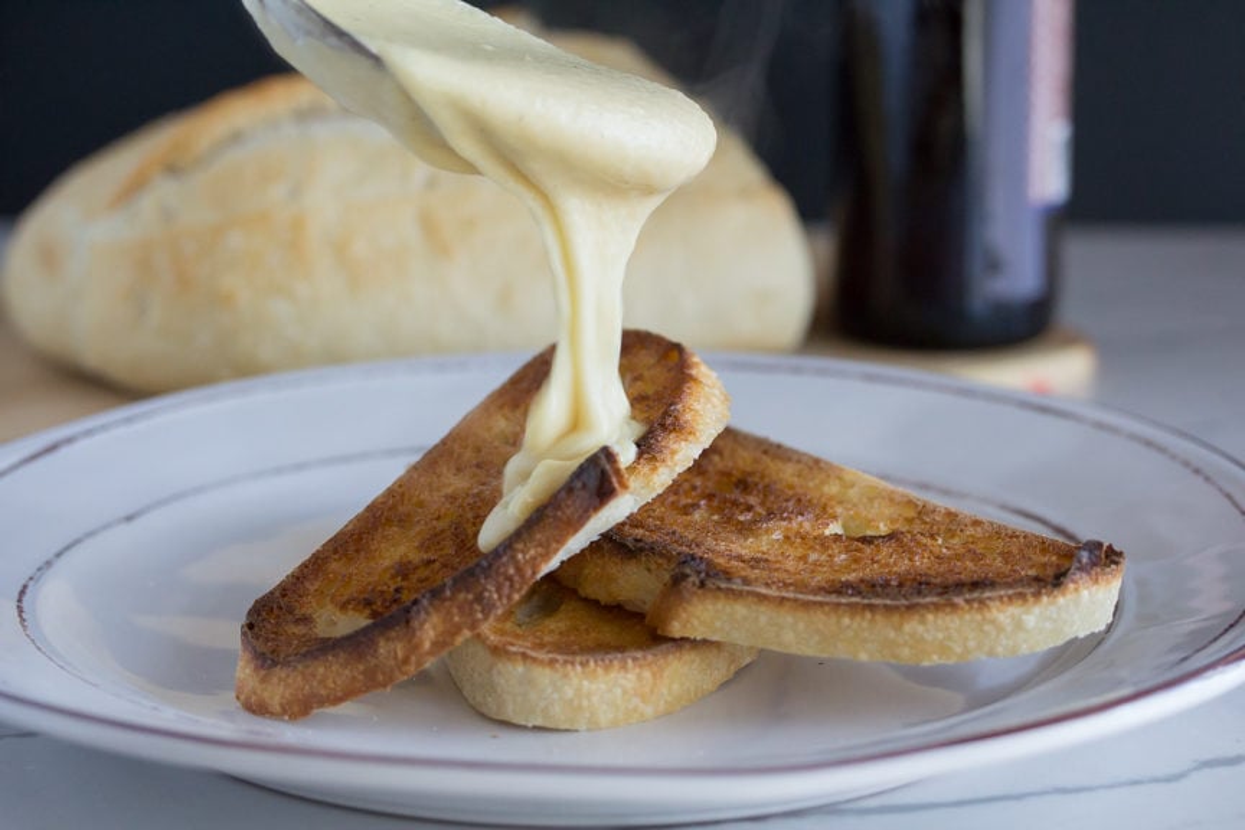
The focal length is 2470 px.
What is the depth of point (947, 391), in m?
0.61
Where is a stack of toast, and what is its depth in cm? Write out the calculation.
Location: (647, 569)
Endpoints: (251, 613), (1108, 548)
Apparent size = sqrt((1108 - 251)^2 + (613 - 548)^2) = 859 px
Physical size ≈ 16.2 cm
Depth = focal length * physical size / apparent size = 2470 * 16.2 / 859 = 46.6 cm
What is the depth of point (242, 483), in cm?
58.4
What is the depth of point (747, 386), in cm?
62.6
